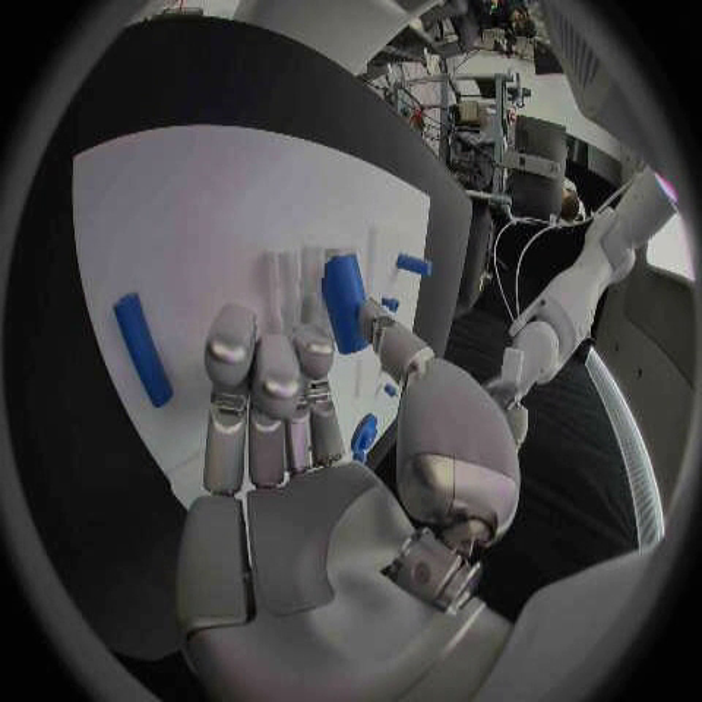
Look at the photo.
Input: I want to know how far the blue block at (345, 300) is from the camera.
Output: Depth: 14.0 cm.
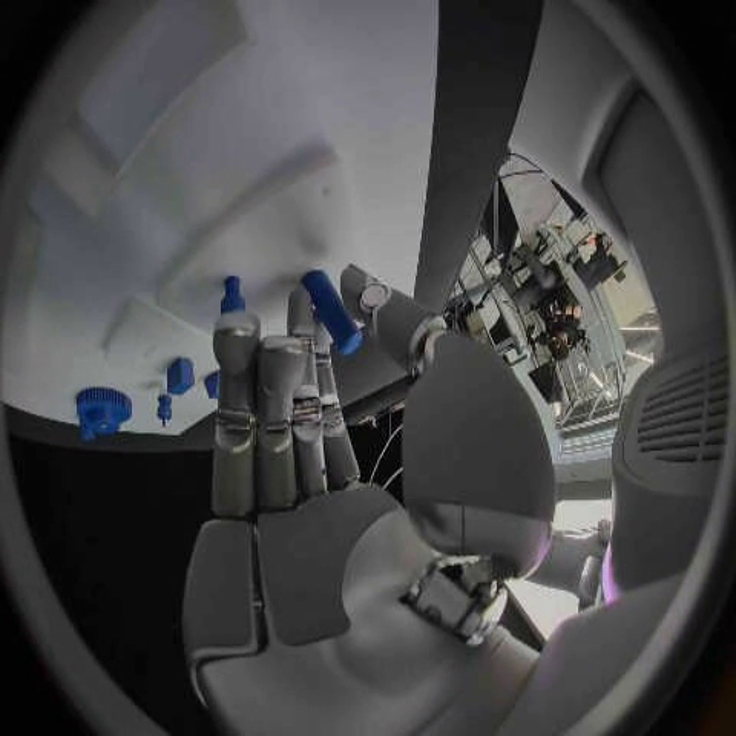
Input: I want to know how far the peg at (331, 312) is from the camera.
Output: Depth: 10.7 cm.
